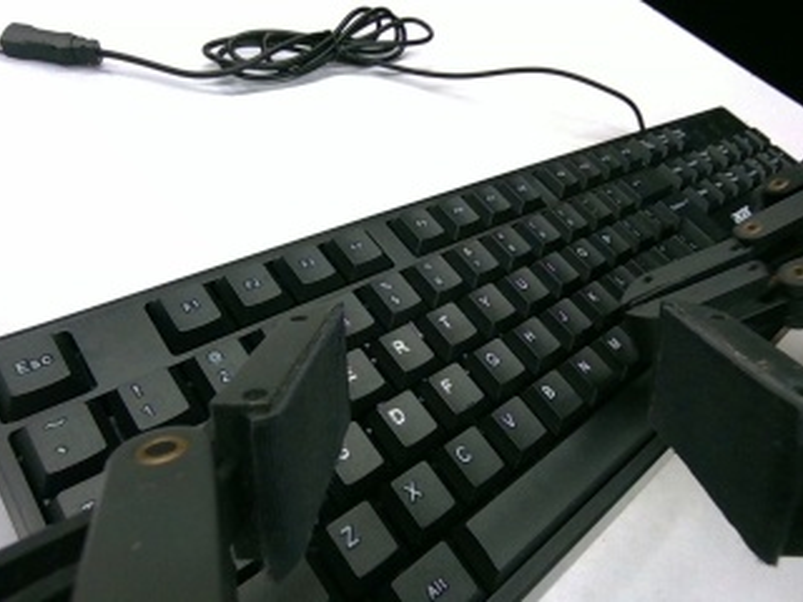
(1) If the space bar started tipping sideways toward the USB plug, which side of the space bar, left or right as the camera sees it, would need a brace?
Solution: left
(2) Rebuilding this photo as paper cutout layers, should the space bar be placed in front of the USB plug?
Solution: yes
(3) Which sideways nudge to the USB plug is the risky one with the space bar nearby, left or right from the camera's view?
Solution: right
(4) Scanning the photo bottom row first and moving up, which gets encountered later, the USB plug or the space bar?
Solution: the USB plug
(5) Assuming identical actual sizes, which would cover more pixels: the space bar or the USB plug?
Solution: the space bar
